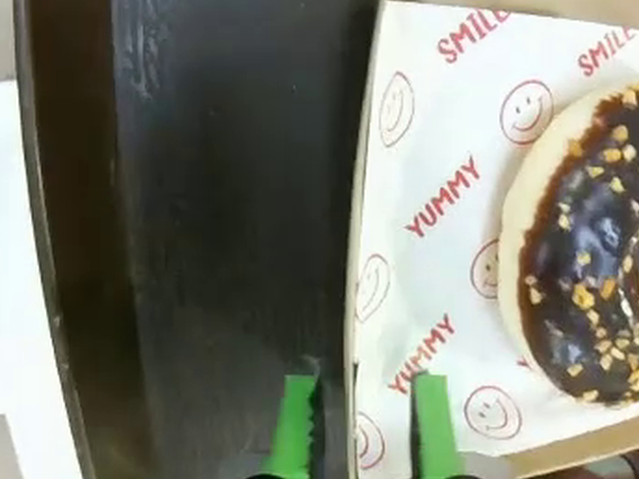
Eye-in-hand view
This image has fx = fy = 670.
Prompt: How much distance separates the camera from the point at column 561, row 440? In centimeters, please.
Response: 18.6 centimeters from the camera.

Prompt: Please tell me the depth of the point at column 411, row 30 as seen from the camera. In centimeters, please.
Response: I'd say 14.7 centimeters.

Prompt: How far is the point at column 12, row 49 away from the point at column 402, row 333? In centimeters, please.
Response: ~26.6 centimeters

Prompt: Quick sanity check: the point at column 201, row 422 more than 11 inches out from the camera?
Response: no

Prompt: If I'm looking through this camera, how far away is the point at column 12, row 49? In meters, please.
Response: The point at column 12, row 49 sits about 0.316 meters away.

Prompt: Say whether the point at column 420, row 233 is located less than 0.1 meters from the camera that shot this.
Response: no

